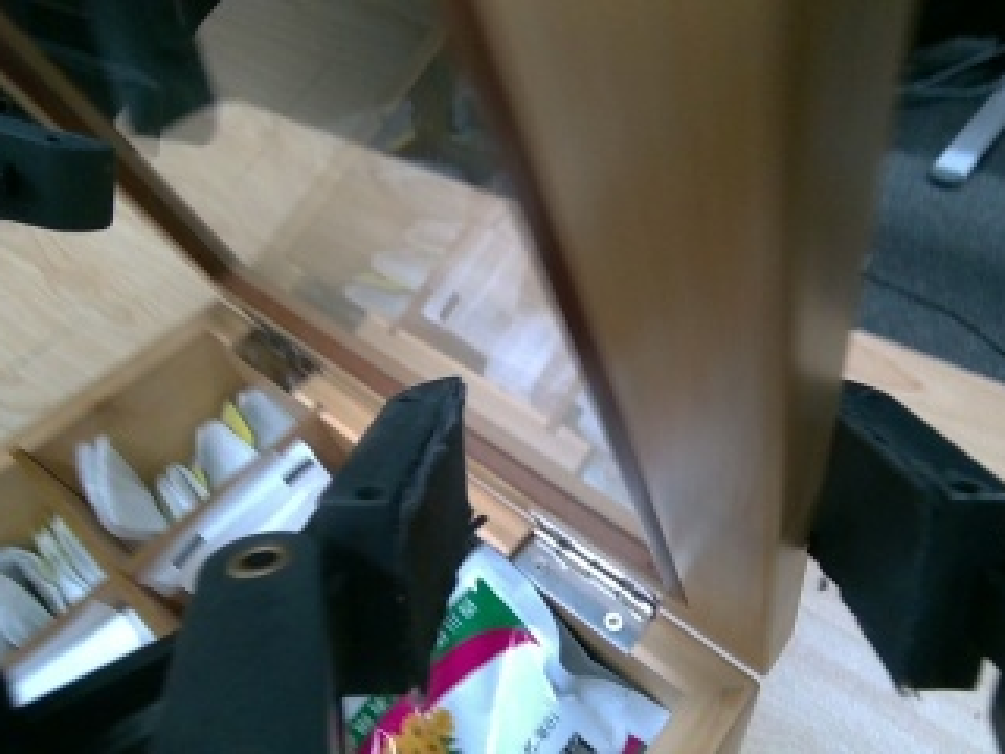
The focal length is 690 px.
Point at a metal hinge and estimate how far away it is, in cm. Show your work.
Location: (566, 573)
Edge pixels: (526, 543), (643, 627)
Apparent span = sqrt((643 - 526)^2 + (627 - 543)^2) = 144 px
Physical span: about 3.6 cm
Depth = focal length * physical span / apparent span = 690 * 3.6 / 144 = 17.2 cm
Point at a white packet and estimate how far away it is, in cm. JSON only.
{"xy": [507, 702], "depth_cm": 16.6}
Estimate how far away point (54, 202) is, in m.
0.158
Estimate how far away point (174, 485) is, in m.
0.238
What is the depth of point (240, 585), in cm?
6.1
